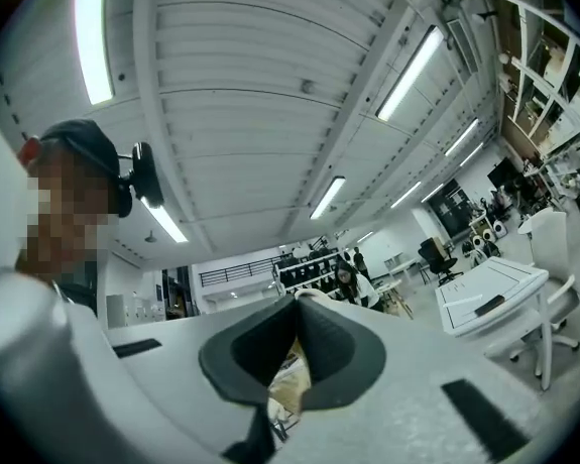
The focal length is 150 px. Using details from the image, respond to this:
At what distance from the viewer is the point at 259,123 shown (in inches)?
55.71

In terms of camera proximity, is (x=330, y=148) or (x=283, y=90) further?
(x=330, y=148)

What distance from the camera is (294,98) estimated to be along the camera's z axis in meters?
1.245

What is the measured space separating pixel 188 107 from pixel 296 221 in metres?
2.850

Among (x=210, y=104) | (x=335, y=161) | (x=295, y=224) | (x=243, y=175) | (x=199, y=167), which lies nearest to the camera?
(x=210, y=104)

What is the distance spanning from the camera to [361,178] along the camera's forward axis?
3.072 meters

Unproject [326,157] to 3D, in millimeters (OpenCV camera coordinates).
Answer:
(512, -1047, 1957)

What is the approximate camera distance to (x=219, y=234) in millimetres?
3258

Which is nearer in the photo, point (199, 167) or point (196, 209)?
point (199, 167)

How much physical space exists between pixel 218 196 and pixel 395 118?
10.246 feet

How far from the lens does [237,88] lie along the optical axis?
39.37 inches

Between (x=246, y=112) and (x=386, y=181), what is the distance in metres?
3.361

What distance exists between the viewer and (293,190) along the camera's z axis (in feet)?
8.878

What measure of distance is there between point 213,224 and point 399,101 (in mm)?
3478

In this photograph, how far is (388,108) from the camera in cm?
115.8

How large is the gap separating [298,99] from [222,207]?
1.992 m

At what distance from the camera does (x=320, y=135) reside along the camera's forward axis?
70.44 inches

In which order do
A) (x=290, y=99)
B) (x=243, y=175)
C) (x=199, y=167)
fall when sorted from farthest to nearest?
(x=243, y=175)
(x=199, y=167)
(x=290, y=99)

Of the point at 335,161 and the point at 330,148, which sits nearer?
the point at 330,148

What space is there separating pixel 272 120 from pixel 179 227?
6.366ft

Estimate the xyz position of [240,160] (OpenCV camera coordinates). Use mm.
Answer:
(-645, -910, 1786)

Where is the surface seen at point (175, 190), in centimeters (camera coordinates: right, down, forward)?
(-140.1, -48.5, 155.4)

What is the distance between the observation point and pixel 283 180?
94.19 inches
